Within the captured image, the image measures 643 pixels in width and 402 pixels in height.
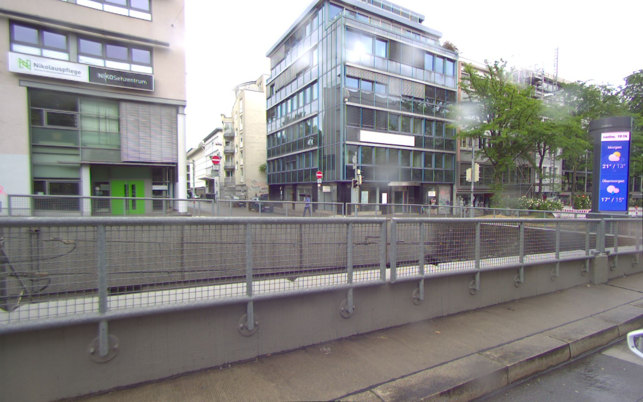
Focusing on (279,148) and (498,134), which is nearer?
(498,134)

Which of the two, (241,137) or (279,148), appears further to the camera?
(241,137)

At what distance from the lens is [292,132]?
118 ft

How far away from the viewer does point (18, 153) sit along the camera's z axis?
16.8 m

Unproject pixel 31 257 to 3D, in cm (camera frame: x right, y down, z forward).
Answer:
(-719, 127, 811)

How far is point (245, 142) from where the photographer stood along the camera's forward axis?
5285 cm

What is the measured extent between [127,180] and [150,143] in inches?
114

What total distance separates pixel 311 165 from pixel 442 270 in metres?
13.9

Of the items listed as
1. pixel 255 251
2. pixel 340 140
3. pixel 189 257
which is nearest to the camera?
pixel 189 257

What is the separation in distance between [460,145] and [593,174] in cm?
2196

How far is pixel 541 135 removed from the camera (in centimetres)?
2840

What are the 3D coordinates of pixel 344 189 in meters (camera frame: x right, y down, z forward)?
(1.76, -1.11, 27.89)

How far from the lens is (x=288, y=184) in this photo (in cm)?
3772

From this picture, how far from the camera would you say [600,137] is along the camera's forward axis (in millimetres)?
14513

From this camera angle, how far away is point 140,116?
65.0 feet

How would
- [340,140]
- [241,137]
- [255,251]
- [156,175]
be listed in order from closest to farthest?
[255,251] < [156,175] < [340,140] < [241,137]

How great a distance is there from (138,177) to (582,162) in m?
50.2

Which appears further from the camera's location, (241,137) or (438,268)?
(241,137)

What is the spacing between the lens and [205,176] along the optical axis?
7941 cm

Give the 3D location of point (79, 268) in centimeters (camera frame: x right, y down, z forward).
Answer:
(-636, 162, 858)

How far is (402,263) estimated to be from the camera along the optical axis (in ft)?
47.6

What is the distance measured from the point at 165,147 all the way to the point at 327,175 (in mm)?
11810

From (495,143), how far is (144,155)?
92.3 feet
